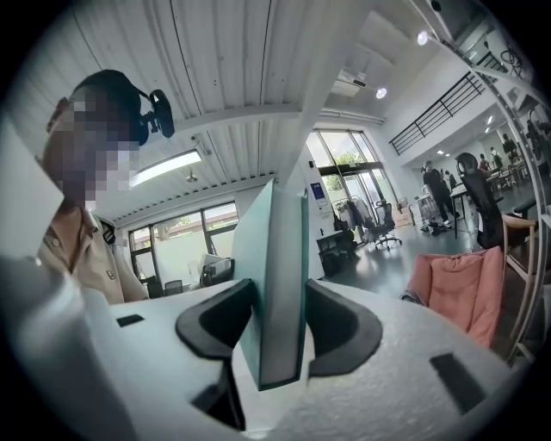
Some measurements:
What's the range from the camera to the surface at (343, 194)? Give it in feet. 13.0 feet, roughly.
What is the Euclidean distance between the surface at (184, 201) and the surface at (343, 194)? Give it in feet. 15.0 feet
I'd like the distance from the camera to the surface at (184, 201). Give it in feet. 9.0 feet or so.
